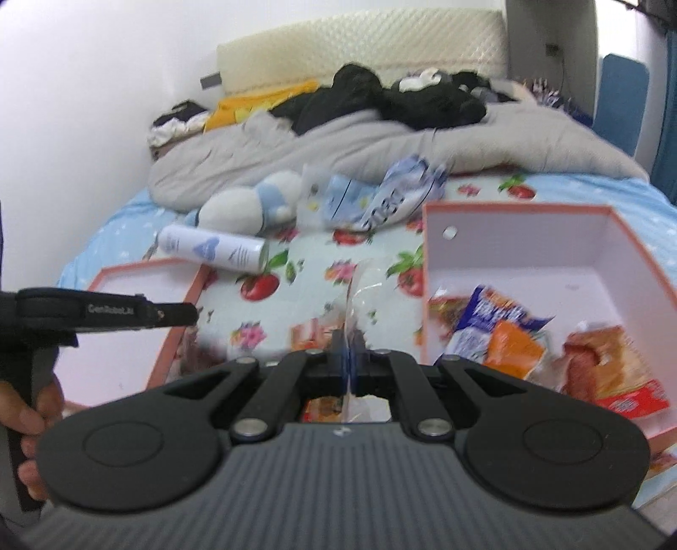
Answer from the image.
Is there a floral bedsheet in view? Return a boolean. True
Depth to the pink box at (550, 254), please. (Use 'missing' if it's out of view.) The estimated depth of the pink box at (550, 254) from the camera is 40.8 cm.
